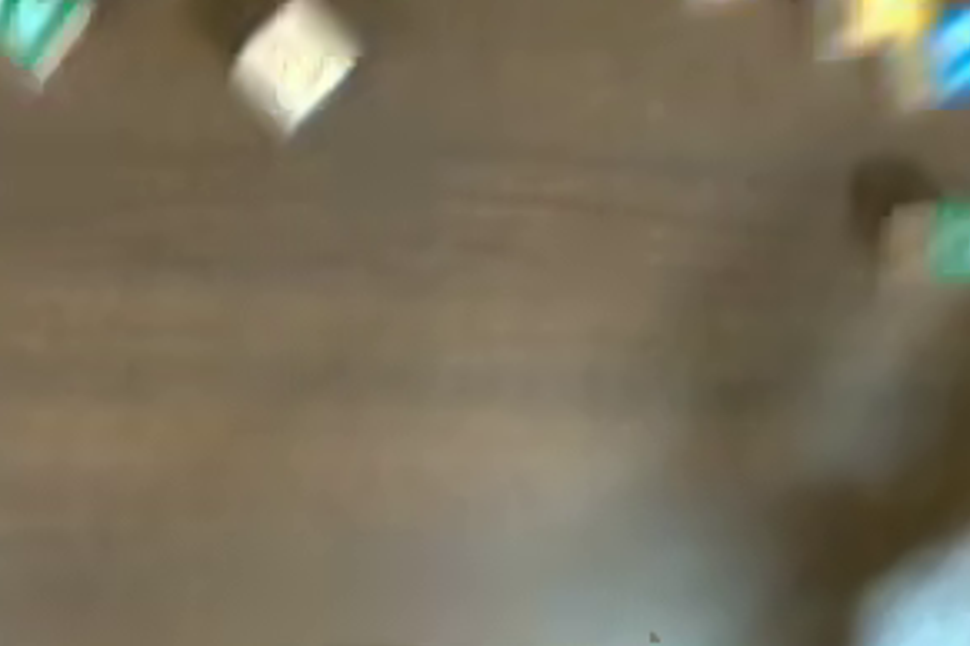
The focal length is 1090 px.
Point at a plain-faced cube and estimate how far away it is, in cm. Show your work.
Location: (298, 54)
Opposite edges: (262, 27), (330, 95)
Size in the image = sqrt((330 - 262)**2 + (95 - 27)**2) = 96 px
Real size ~ 3.3 cm
Depth = focal length * real size / size in the image = 1090 * 3.3 / 96 = 37.5 cm
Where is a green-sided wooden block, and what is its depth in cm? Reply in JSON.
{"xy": [31, 1], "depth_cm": 35.8}
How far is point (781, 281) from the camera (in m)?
0.453
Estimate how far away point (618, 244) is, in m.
0.438
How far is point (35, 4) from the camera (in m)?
0.359
